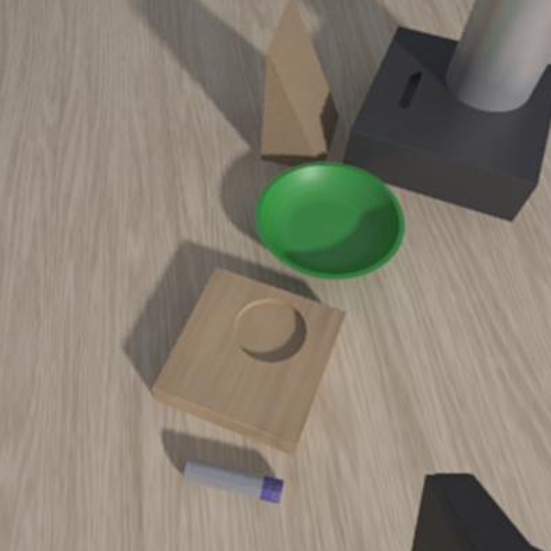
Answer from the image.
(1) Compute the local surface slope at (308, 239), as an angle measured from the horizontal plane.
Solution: ~0 deg
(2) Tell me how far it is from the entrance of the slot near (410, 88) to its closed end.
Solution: ~5 mm
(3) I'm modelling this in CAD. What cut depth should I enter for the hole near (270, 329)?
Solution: ~4 mm
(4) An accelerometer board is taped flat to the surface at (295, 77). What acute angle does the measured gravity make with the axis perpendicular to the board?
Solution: ~62 deg
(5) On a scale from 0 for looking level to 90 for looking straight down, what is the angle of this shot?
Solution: ~56 deg
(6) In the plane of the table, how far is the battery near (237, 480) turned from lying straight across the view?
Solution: ~11 deg
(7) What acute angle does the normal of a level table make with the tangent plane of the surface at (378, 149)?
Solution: ~0 deg
